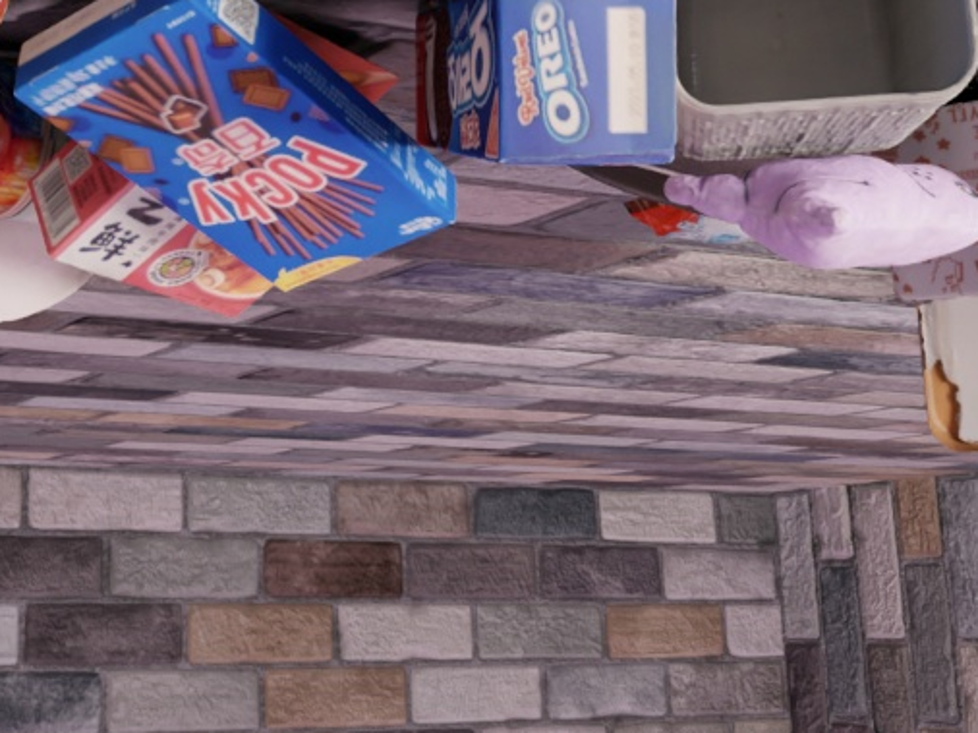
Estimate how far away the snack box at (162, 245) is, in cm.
73.9
